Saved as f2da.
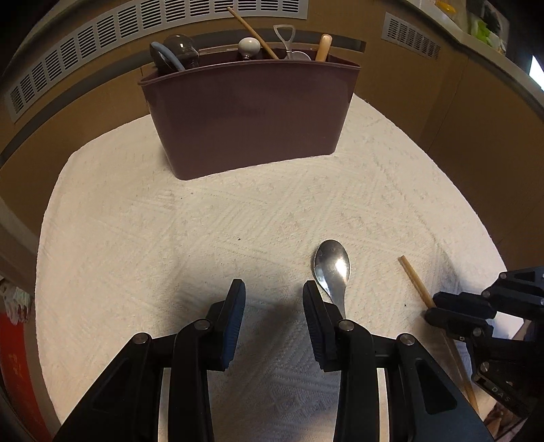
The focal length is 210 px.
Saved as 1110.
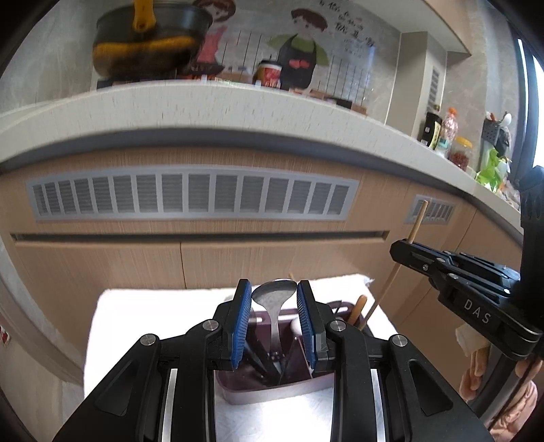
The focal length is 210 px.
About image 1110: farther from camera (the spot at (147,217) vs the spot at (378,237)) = The spot at (378,237).
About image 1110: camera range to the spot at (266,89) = 20.1cm.
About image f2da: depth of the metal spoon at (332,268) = 13.9cm.
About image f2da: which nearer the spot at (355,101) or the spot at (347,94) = The spot at (347,94).
